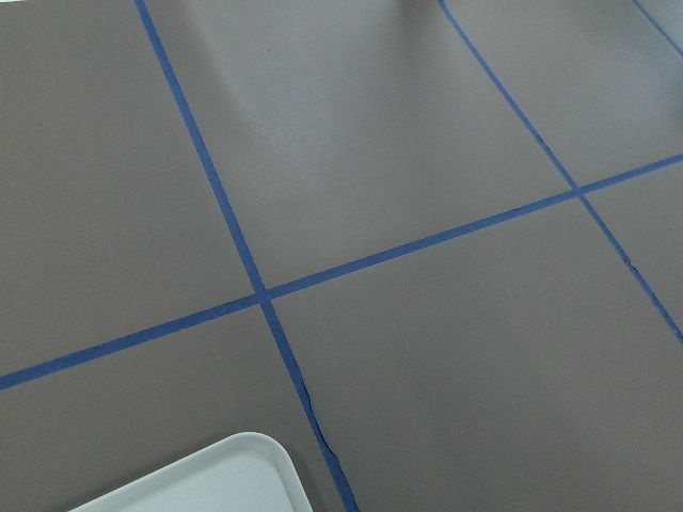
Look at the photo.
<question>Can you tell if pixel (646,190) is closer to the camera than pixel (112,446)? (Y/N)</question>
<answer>N</answer>
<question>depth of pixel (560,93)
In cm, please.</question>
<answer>Maybe 67.0 centimetres.</answer>
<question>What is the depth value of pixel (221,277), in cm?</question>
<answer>The depth is 43.2 centimetres.</answer>
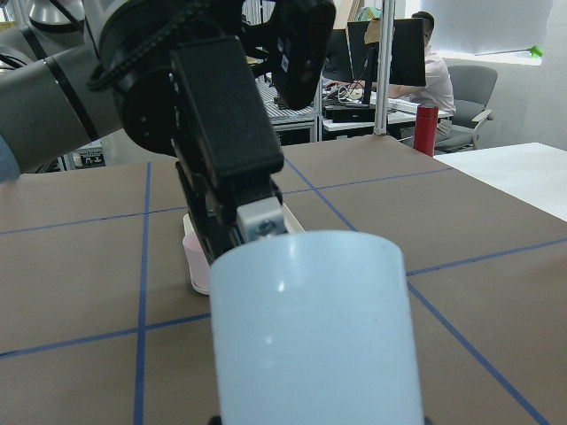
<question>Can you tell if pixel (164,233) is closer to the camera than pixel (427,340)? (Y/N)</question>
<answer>N</answer>
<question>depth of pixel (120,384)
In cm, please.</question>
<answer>Maybe 48.0 centimetres.</answer>
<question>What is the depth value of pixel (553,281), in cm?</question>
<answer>The depth is 62.6 centimetres.</answer>
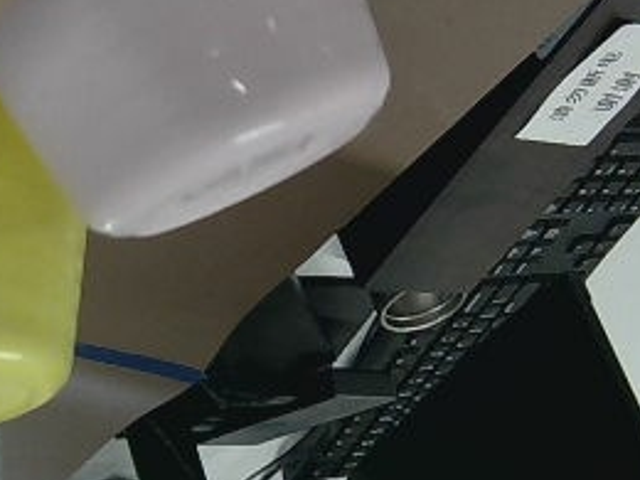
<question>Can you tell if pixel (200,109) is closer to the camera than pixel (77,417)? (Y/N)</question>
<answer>Y</answer>
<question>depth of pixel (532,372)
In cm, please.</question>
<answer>Maybe 55.1 centimetres.</answer>
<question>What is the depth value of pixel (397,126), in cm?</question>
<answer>The depth is 46.1 centimetres.</answer>
